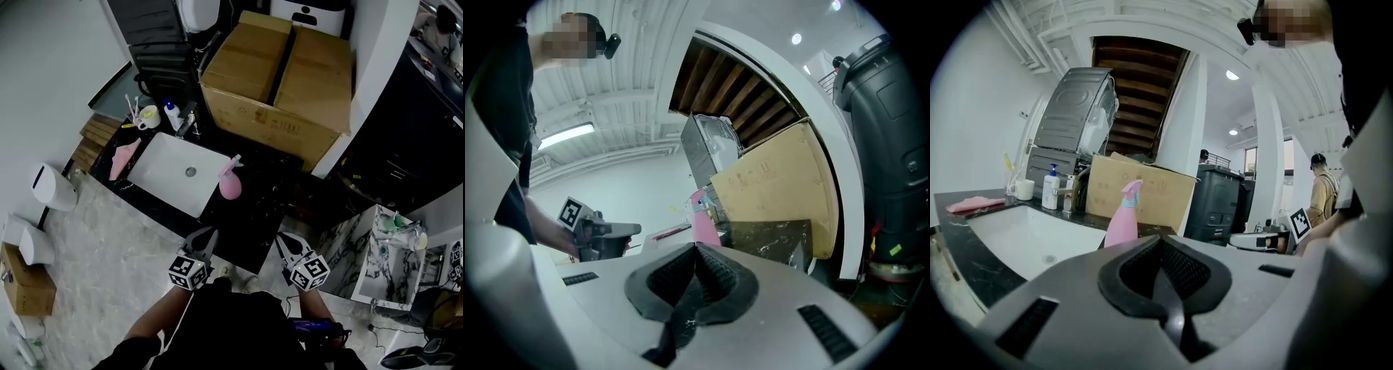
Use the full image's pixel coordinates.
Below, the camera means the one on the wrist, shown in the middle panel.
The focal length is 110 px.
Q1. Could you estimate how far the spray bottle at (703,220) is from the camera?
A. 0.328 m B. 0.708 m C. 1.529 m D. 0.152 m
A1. A.

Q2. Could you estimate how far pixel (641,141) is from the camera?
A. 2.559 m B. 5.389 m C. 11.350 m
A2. A.

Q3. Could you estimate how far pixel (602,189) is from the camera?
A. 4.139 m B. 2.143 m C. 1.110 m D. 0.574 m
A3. B.

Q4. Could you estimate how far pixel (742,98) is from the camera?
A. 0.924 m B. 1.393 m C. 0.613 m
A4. B.

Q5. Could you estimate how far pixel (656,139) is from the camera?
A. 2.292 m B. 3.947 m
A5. A.

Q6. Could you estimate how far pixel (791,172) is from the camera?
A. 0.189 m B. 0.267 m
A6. B.

